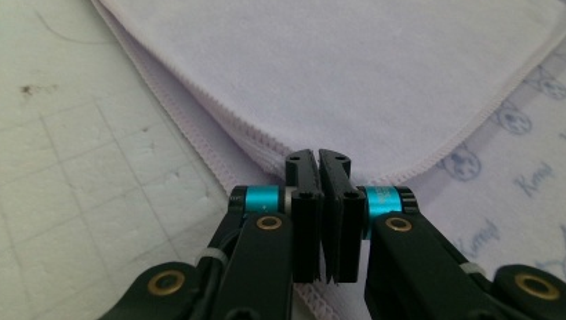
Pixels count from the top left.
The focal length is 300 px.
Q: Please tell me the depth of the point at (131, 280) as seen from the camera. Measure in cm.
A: Approx. 9 cm.
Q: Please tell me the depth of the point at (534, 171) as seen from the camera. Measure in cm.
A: Approx. 15 cm.
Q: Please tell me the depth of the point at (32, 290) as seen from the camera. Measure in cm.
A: Approx. 9 cm.
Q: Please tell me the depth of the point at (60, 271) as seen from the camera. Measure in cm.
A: Approx. 9 cm.
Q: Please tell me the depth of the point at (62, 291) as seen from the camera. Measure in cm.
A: Approx. 9 cm.
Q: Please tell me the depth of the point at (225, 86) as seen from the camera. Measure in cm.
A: Approx. 13 cm.
